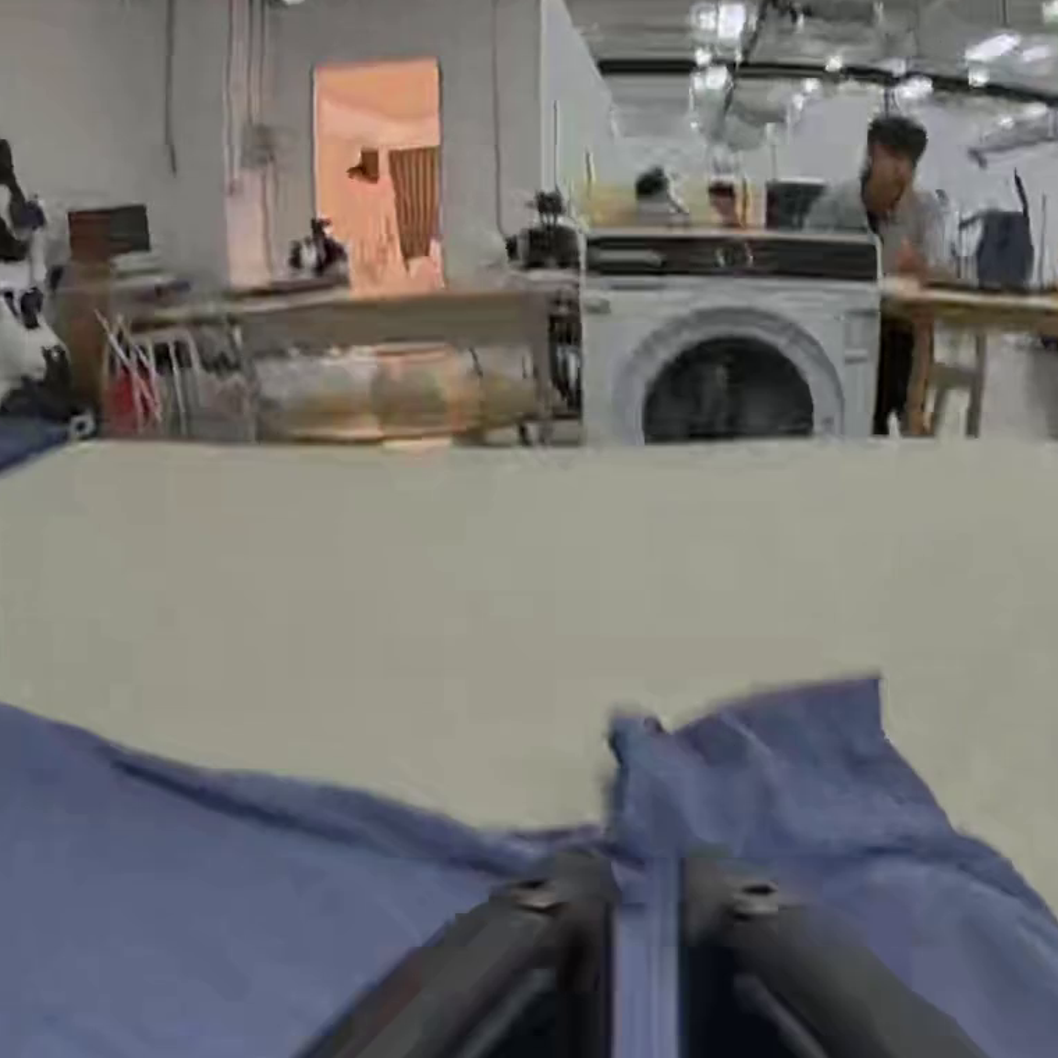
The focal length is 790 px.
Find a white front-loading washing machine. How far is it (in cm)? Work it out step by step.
Location: (713, 334)
Edge pixels: (582, 335), (877, 335)
Apparent span = 877 - 582 = 295 px
Actual span: about 57.8 cm
Distance = focal length * actual span / apparent span = 790 * 57.8 / 295 = 154.8 cm
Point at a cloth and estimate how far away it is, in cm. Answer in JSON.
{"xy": [36, 913], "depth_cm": 27.3}
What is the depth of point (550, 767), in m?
0.421
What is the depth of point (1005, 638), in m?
0.542
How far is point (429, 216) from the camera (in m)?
6.084
